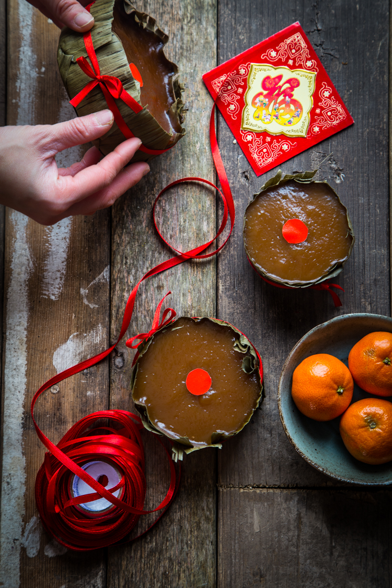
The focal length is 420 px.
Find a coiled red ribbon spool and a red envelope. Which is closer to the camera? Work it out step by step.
Coiled red ribbon spool: at (107, 448), depth ≈ 31.4 cm
Red envelope: at (277, 99), depth ≈ 35.7 cm
Comparison: 31.4 < 35.7
Answer: coiled red ribbon spool
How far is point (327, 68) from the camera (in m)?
0.36
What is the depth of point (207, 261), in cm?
35.7
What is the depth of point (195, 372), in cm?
31.5
